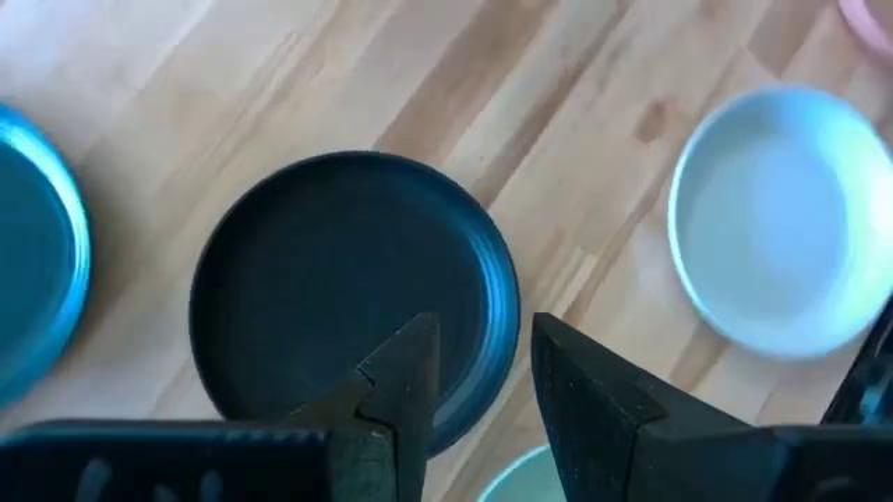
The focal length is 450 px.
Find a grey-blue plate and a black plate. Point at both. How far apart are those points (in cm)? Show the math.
Grey-blue plate: at (45, 232), depth ≈ 25.9 cm
Black plate: at (357, 244), depth ≈ 29.5 cm
Offset across the image ≈ 17.5 cm
Depth offset = 29.5 − 25.9 = 3.6 cm
Total distance = √(offset across the image² + depth offset²) = √(17.5² + 3.6²) = 17.9 cm
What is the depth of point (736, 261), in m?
0.343
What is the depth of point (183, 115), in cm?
28.5
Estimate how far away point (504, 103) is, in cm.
32.1
